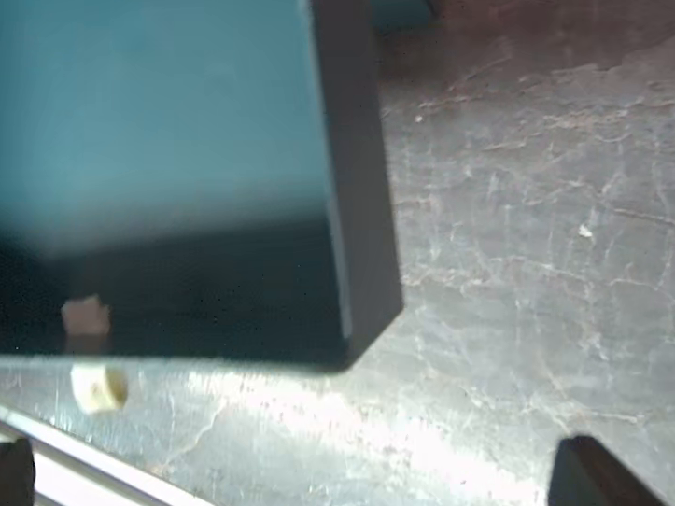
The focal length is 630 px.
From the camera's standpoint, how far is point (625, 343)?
31.9 centimetres

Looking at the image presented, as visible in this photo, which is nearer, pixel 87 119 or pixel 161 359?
pixel 161 359

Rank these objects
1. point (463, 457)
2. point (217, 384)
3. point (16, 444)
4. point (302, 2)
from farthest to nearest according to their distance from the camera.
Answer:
point (217, 384), point (463, 457), point (302, 2), point (16, 444)

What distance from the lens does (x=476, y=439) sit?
34.4 centimetres

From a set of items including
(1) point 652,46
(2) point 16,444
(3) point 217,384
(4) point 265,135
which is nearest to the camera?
(2) point 16,444

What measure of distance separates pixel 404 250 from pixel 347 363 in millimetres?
214

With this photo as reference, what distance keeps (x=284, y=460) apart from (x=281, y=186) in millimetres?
214

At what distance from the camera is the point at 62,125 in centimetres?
23.0

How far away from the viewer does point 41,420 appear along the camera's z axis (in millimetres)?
433

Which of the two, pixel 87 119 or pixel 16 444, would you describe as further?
pixel 87 119

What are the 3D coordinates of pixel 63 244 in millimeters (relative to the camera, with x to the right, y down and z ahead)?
(-105, -4, 235)

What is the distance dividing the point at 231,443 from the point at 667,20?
1.030 feet

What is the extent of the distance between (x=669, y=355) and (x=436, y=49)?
0.571 ft

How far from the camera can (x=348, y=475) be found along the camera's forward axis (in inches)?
14.44

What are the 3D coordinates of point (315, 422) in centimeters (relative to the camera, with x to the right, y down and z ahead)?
(-1.4, 8.3, 37.1)

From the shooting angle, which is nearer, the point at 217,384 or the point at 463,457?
the point at 463,457

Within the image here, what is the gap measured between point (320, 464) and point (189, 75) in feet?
0.759

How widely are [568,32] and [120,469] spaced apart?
0.355 m

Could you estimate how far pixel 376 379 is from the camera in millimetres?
357

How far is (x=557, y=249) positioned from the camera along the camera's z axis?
324mm

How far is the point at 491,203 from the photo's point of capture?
33.2cm

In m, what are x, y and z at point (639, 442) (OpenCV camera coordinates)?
(0.136, 0.076, 0.321)

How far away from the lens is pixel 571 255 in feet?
1.058
